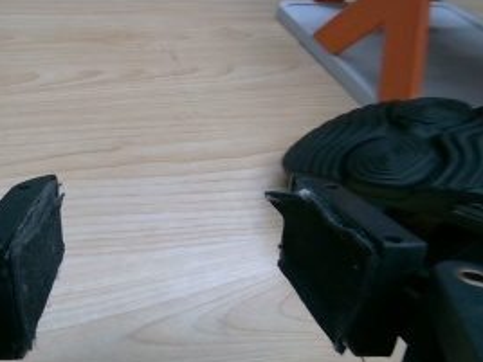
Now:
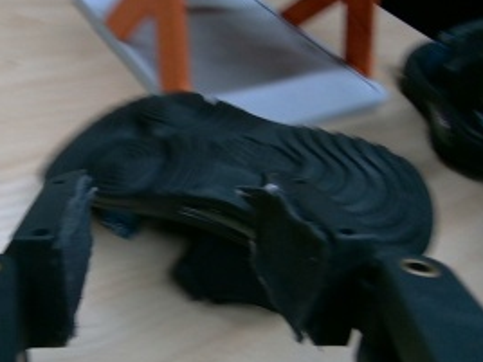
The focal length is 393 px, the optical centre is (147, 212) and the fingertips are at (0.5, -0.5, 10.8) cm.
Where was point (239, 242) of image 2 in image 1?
out of view
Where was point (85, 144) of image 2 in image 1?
[326, 140]
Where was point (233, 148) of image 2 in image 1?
out of view
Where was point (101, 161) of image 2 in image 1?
[361, 153]
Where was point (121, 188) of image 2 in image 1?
[392, 178]
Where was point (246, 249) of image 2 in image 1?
out of view
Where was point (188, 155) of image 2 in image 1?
[463, 154]
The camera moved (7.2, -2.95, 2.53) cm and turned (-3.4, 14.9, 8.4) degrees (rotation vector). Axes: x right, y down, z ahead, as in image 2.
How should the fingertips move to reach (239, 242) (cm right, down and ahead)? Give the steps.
Same point in image 1: out of view, so can't triangulate
Depth by eye ≈ 18.2 cm
Right of the camera = (x − centre x) × depth / focal length = (239 − 147) × 18.2 / 393 = 4.3 cm
Down from the camera = (y − centre y) × depth / focal length = (242 − 212) × 18.2 / 393 = 1.4 cm
Offset = (right, down, depth) − fingertips = (4.3, 1.4, 18.2) − (0.5, -0.5, 10.8) = (3.8, 1.9, 7.4) cm
Between the fingers? no
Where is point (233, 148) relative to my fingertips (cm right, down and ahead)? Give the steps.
Same point in image 1: out of view, so can't triangulate
Depth by eye ≈ 18.5 cm
Right of the camera = (x − centre x) × depth / focal length = (233 − 147) × 18.5 / 393 = 4.0 cm
Down from the camera = (y − centre y) × depth / focal length = (148 − 212) × 18.5 / 393 = -3.0 cm
Offset = (right, down, depth) − fingertips = (4.0, -3.0, 18.5) − (0.5, -0.5, 10.8) = (3.5, -2.5, 7.7) cm
Between the fingers? no
